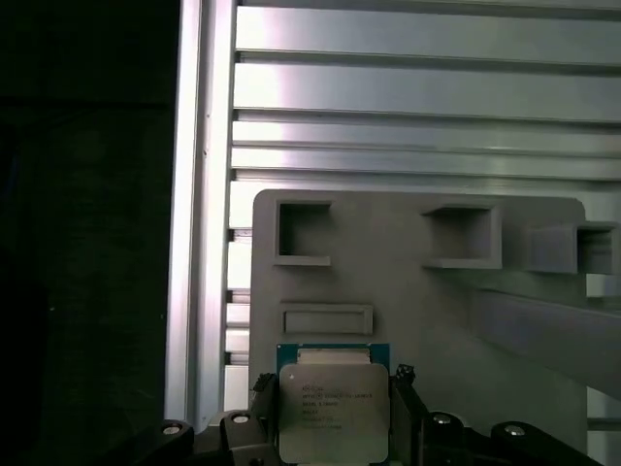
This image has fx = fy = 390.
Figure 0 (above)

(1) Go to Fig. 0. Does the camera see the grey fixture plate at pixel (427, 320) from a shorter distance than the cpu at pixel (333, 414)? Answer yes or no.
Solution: no
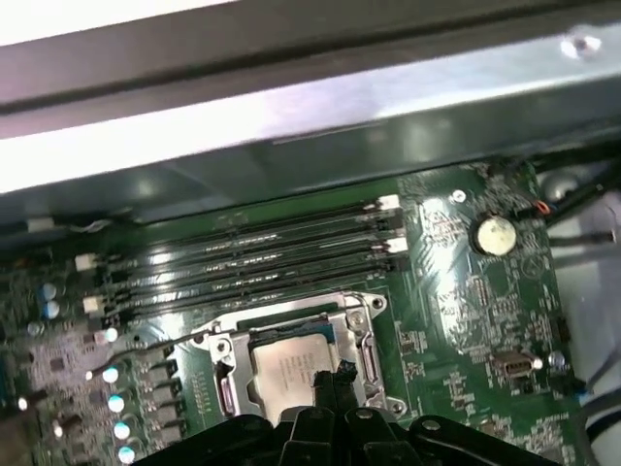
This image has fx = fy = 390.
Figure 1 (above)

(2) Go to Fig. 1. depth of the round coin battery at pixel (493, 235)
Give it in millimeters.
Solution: That's 197 millimetres.
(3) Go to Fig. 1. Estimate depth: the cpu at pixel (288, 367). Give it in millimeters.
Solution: Its depth is about 192 millimetres.
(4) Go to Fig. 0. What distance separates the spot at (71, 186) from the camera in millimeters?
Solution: The depth is 1085 millimetres.
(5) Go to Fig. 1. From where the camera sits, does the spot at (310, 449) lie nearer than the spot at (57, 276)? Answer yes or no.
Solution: yes
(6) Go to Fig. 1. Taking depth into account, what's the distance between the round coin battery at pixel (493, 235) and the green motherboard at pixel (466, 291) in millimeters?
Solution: Straight line: 32 millimetres.
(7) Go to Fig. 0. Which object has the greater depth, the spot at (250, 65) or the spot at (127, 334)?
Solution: The spot at (127, 334) is the more distant one.
